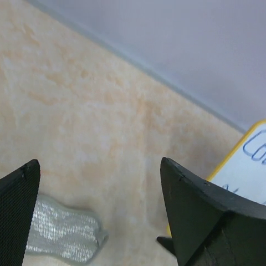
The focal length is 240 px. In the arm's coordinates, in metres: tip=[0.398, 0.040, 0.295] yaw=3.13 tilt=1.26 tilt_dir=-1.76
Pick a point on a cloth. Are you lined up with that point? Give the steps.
Cloth: pixel (63, 235)
Where the gripper would land if it went straight down: (14, 197)
Offset right in the picture ~ 0.088 m
Offset up in the picture ~ -0.058 m
Picture right, in the arm's axes = (cos(yaw), sin(yaw)) = (cos(3.13), sin(3.13)) = (-1.000, 0.012)
Picture up, in the arm's axes = (-sin(yaw), cos(yaw)) = (-0.012, -1.000)
Move = offset right * picture right + offset up * picture up = 0.088 * (-1.000, 0.012) + (-0.058) * (-0.012, -1.000) = (-0.087, 0.059) m
Target = tip + move = (0.398, 0.040) + (-0.087, 0.059) = (0.311, 0.099) m
Length of the move = sqrt((-0.087)**2 + 0.059**2) = 0.105 m
Lined up (within 0.02 m)? 0.105 >= 0.02, so no
